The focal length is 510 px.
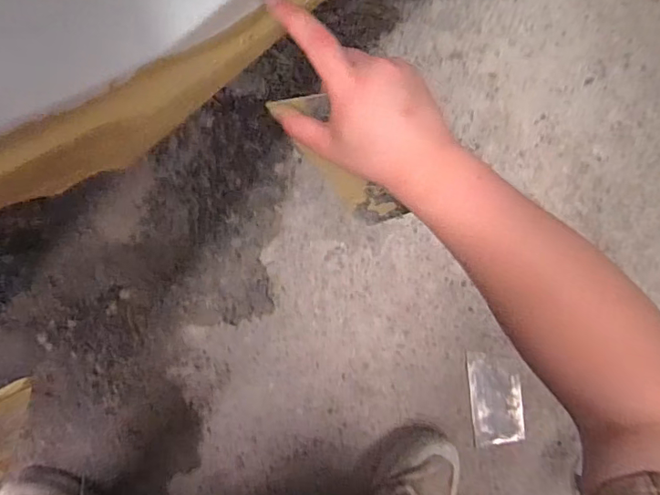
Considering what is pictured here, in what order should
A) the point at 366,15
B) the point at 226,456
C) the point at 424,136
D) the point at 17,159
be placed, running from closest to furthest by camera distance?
1. the point at 17,159
2. the point at 424,136
3. the point at 366,15
4. the point at 226,456

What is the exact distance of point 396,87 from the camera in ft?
1.164

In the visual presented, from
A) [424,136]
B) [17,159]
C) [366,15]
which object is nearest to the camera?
[17,159]

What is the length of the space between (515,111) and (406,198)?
1.372 feet

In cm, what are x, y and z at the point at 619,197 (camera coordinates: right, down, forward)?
(40.5, -7.2, 74.5)

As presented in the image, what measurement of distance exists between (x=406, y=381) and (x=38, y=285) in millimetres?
525

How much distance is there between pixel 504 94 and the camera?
0.706 m

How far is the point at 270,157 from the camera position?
670mm

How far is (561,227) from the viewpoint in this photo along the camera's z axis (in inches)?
14.58

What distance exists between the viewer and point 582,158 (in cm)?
73.4

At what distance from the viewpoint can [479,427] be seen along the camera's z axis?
784 mm

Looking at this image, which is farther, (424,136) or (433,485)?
(433,485)

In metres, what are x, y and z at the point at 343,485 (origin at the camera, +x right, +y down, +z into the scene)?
(0.016, 0.347, 0.765)

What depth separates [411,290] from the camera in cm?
73.1

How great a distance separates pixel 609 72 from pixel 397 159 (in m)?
0.512

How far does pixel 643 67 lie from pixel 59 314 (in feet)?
2.853

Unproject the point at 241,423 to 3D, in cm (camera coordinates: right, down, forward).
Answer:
(-12.9, 24.9, 72.7)

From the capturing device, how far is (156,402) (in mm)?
700

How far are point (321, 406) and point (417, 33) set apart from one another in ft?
1.759

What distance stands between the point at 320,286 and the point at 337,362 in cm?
11.4

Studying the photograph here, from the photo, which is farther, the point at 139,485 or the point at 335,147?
the point at 139,485

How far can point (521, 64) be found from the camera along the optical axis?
2.300 ft

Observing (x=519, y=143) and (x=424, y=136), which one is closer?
(x=424, y=136)
